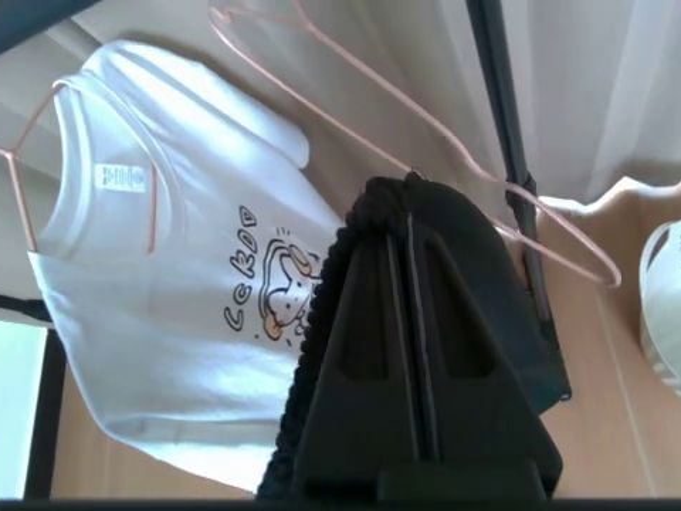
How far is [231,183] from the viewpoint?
0.566 meters

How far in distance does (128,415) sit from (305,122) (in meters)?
0.483

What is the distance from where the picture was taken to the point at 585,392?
40.91 inches

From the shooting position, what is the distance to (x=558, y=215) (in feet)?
3.888

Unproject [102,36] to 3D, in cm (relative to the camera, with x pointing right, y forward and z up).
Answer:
(-28.3, 56.0, 26.2)

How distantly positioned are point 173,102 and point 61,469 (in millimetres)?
1555

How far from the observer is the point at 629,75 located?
78.0 cm

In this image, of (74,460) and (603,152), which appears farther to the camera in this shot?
(74,460)

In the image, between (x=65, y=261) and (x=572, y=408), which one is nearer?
(x=65, y=261)

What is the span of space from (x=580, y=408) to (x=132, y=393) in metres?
0.975

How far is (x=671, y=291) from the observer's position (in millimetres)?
973

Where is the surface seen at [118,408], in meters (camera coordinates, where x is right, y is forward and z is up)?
(-0.212, 0.450, -0.146)

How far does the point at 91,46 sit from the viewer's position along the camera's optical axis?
0.565m

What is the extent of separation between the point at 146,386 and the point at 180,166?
0.231 meters

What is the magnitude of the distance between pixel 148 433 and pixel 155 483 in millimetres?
1121

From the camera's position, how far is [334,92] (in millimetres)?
720

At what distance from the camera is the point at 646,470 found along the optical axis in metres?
0.951

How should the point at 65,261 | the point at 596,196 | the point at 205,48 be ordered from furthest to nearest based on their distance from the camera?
the point at 596,196, the point at 205,48, the point at 65,261

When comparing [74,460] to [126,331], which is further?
[74,460]

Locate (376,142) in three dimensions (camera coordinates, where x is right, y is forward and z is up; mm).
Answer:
(68, 857, 210)

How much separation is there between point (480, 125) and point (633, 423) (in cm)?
73.7

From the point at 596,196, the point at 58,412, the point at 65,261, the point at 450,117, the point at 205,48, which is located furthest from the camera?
the point at 58,412

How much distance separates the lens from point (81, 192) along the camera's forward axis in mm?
421
